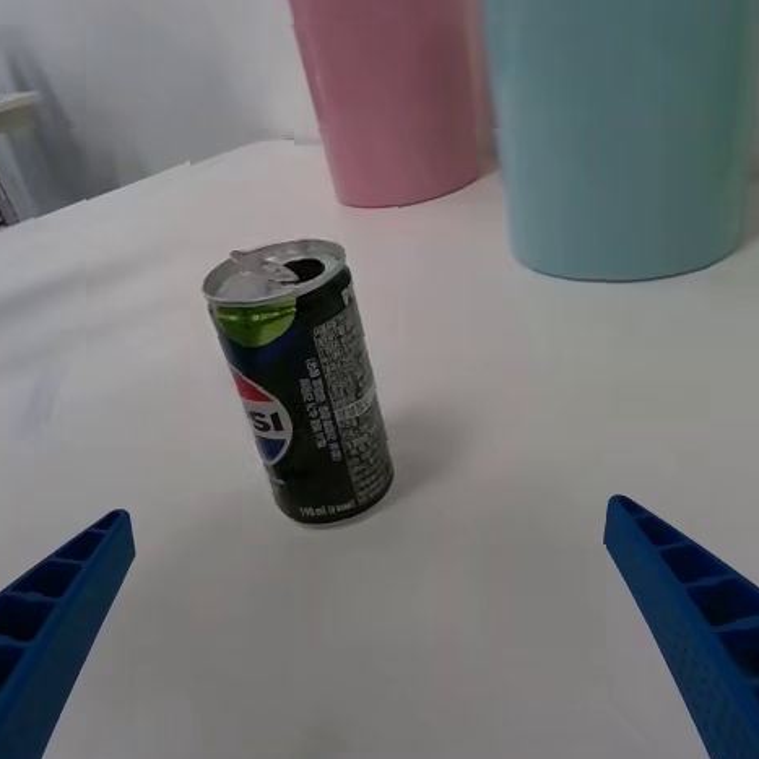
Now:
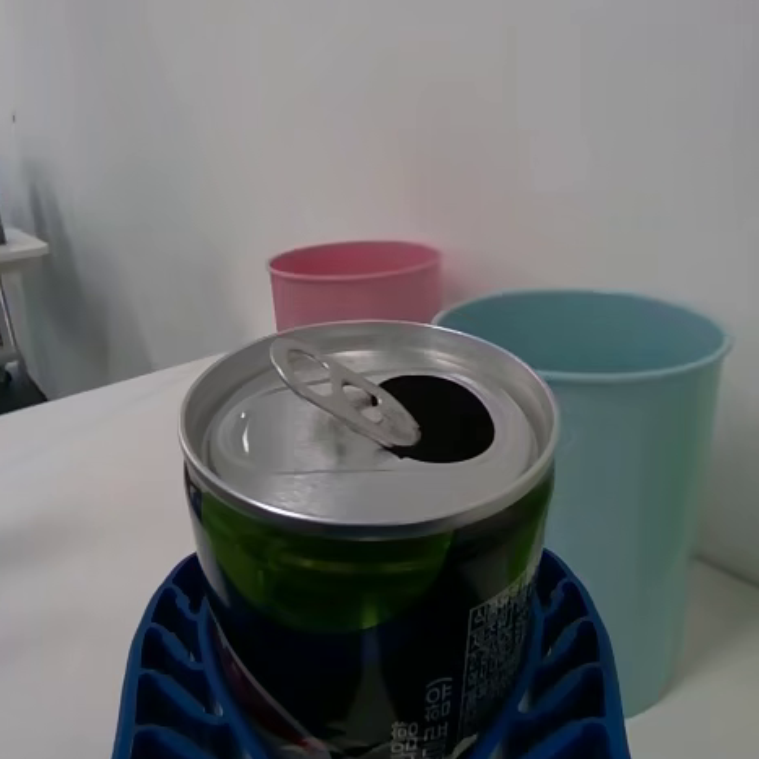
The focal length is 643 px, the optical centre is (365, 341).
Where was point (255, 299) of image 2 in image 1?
[262, 82]
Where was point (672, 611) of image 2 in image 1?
[741, 158]
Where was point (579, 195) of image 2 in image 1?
out of view
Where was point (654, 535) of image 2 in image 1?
[722, 49]
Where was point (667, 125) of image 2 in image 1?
out of view
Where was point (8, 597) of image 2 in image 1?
[75, 314]
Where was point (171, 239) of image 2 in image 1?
[164, 51]
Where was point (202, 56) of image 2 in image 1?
out of view
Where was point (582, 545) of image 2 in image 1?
[648, 67]
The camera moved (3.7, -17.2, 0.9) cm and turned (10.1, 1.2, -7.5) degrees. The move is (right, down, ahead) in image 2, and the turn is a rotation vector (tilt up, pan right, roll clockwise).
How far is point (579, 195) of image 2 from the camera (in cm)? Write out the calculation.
In image 1: out of view, so can't triangulate
Depth by eye ~ 52.2 cm
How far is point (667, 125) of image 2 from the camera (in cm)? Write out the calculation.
In image 1: out of view, so can't triangulate
Depth by eye ~ 45.3 cm
